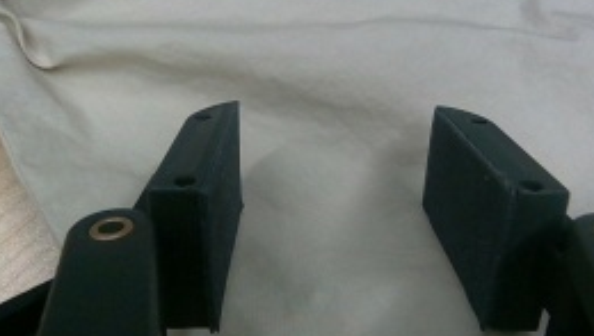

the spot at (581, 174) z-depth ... 10.1 cm.
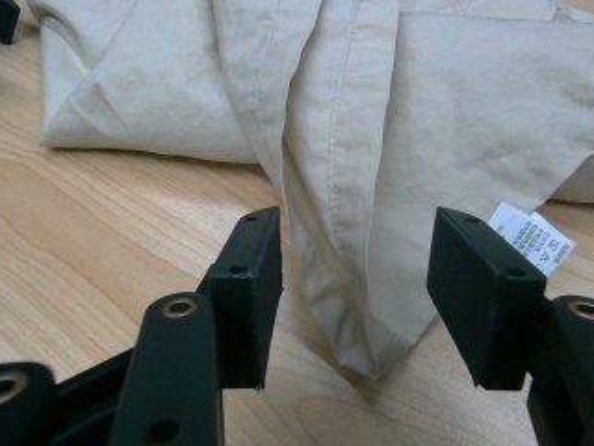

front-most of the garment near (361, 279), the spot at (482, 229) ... The spot at (482, 229).
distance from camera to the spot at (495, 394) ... 11.5 cm.
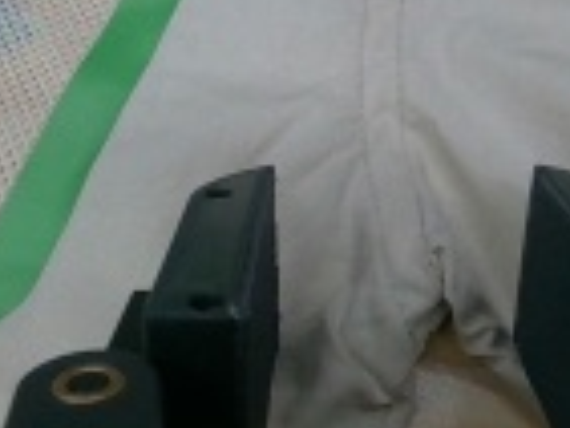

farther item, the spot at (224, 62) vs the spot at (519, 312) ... The spot at (224, 62).
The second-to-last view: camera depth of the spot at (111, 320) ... 13.2 cm.
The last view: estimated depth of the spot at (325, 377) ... 10.4 cm.
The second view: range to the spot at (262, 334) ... 7.9 cm.
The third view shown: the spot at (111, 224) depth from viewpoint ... 11.7 cm.
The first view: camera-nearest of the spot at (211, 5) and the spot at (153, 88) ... The spot at (153, 88).
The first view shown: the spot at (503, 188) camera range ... 7.1 cm.
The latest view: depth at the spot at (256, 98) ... 12.5 cm.
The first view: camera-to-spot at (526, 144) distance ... 10.4 cm.
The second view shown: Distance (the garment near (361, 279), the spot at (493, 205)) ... 5.7 cm.
